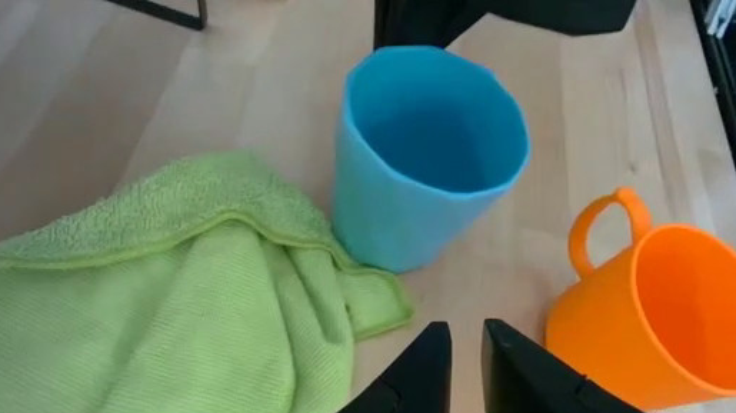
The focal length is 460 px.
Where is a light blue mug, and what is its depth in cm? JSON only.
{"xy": [433, 142], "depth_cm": 25.4}
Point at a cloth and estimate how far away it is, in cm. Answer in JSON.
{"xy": [169, 313], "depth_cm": 20.7}
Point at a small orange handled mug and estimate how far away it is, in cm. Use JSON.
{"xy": [693, 326], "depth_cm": 25.9}
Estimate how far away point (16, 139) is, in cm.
23.9
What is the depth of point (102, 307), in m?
0.213
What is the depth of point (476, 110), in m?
0.233
